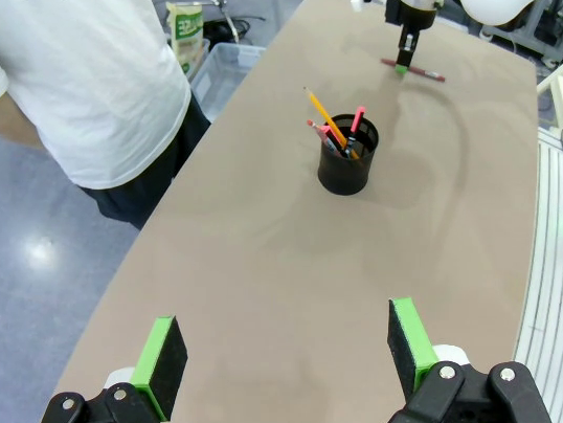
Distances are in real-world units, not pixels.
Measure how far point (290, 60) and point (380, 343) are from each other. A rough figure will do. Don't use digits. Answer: five hundred sixty-five millimetres
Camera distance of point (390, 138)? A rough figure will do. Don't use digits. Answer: six hundred forty-three millimetres
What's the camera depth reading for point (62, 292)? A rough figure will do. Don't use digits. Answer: one thousand four hundred ninety-eight millimetres
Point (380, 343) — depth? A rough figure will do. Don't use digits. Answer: four hundred eighty-seven millimetres
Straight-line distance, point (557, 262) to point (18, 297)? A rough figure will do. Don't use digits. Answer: two thousand fifty-six millimetres
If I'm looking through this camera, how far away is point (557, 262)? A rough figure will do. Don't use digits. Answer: six hundred fifty-eight millimetres
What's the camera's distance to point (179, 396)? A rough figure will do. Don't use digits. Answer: four hundred sixty millimetres
